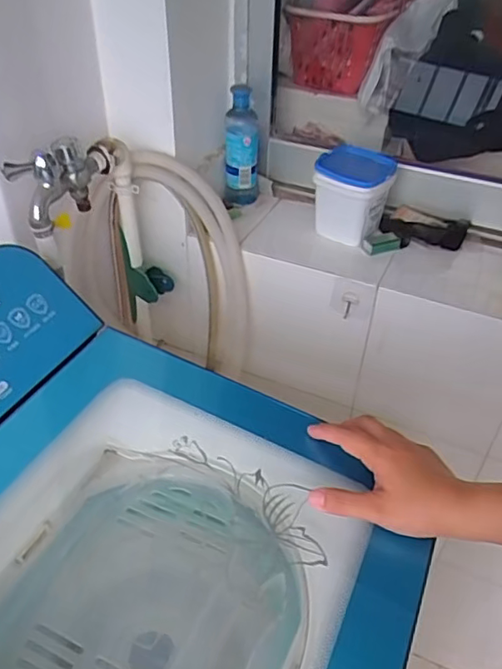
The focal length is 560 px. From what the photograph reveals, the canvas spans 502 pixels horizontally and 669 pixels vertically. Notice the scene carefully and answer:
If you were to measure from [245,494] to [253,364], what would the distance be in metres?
0.381

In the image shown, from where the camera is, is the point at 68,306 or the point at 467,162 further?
the point at 467,162

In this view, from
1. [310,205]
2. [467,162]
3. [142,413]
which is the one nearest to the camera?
[142,413]

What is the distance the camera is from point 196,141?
0.948 m

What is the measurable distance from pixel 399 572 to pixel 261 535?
124 mm

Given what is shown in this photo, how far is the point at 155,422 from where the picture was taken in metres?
0.549

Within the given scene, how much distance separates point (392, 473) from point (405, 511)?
0.101 feet

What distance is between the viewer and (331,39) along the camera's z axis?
83.9 centimetres

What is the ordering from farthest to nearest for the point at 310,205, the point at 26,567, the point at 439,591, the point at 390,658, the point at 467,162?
the point at 439,591
the point at 310,205
the point at 467,162
the point at 26,567
the point at 390,658

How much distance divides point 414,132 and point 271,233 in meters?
0.527

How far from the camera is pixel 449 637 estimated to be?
1.115 m

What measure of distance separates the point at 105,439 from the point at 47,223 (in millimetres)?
249

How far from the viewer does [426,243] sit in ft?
2.603

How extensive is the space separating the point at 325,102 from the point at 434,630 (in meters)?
1.010

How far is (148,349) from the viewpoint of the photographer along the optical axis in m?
0.585

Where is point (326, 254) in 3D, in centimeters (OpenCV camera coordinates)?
(10.6, -11.2, 78.9)

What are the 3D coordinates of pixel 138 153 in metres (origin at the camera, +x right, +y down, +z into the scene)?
(-0.145, -0.233, 0.727)

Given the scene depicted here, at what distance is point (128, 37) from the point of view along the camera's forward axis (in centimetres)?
68.8

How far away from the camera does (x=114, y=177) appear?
2.372 ft

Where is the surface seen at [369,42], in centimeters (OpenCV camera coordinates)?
(17.9, -44.1, 86.0)

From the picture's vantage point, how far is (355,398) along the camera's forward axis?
84.7 centimetres

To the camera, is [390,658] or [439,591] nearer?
[390,658]

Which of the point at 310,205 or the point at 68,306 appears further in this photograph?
the point at 310,205
